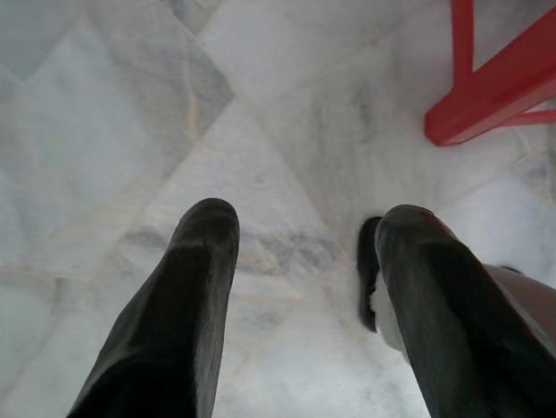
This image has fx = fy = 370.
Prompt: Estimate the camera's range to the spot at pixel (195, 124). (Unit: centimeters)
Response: 66.0 centimeters

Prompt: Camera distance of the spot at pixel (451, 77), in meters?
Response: 0.624 meters

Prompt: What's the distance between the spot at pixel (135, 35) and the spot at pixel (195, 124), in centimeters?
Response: 20.7 centimeters

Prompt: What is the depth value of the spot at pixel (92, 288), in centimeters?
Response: 68.2 centimeters

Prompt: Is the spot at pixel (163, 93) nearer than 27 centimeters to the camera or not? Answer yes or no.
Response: no

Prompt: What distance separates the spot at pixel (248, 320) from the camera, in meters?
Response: 0.650 meters

